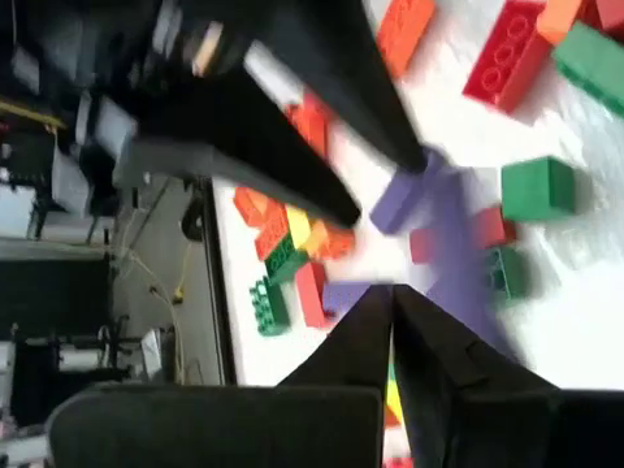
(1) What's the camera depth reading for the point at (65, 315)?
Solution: 4.288 m
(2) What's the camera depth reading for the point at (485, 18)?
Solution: 0.294 m
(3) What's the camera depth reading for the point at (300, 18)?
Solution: 0.097 m
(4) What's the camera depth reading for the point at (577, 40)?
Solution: 0.208 m
